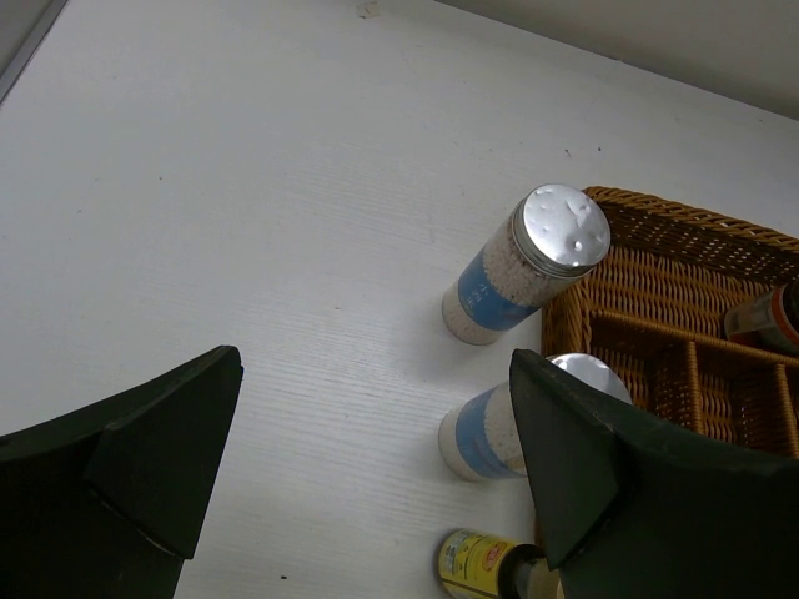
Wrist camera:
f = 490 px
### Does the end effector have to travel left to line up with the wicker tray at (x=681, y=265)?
no

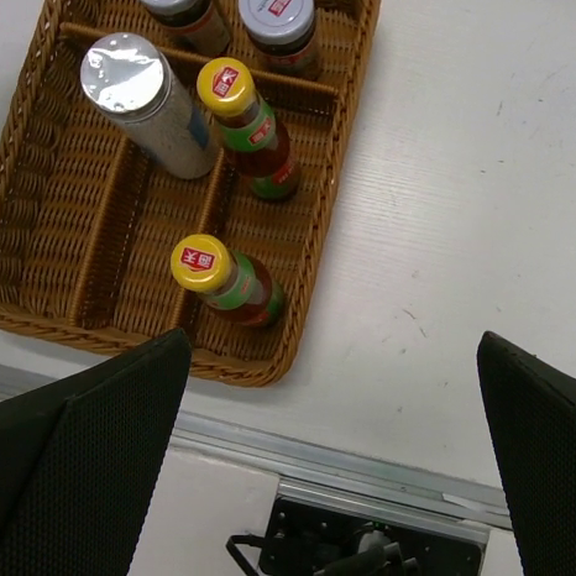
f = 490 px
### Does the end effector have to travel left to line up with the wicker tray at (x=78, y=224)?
yes

